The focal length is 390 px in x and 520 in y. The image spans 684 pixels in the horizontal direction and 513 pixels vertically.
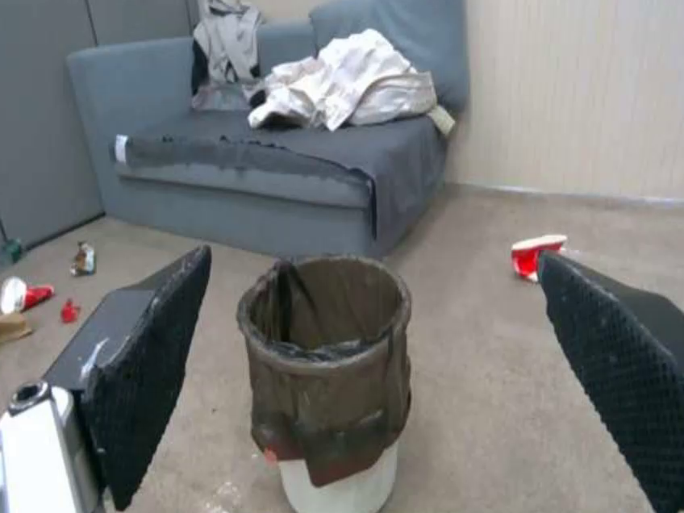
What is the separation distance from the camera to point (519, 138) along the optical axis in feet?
5.243

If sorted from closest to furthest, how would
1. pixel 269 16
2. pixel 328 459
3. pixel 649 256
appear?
pixel 328 459, pixel 649 256, pixel 269 16

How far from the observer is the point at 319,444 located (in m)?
0.510

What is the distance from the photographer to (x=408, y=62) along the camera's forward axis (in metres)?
1.381

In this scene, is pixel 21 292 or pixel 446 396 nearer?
pixel 446 396

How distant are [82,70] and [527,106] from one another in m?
1.787

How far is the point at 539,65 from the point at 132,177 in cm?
163.7

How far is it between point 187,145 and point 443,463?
1.152 metres

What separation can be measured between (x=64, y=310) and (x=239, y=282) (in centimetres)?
53.3

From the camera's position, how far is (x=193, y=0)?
2163mm

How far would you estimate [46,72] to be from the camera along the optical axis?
163.8 centimetres

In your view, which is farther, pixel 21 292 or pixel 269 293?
pixel 21 292

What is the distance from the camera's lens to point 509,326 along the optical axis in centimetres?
96.5

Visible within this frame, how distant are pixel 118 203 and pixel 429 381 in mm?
1573

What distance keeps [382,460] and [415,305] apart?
52.5cm

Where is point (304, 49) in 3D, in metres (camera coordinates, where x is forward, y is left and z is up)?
(1.743, 0.159, 0.670)

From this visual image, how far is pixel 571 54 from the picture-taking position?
56.79 inches

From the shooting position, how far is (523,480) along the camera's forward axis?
643mm

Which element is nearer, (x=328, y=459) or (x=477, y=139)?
(x=328, y=459)

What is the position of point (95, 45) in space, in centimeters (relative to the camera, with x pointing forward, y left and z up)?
(178.8, 111.7, 71.9)

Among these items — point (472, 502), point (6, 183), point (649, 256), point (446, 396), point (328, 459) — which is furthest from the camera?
point (6, 183)

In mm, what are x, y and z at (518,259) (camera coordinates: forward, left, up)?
(1094, -477, -8)

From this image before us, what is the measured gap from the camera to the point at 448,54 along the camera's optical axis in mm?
1518
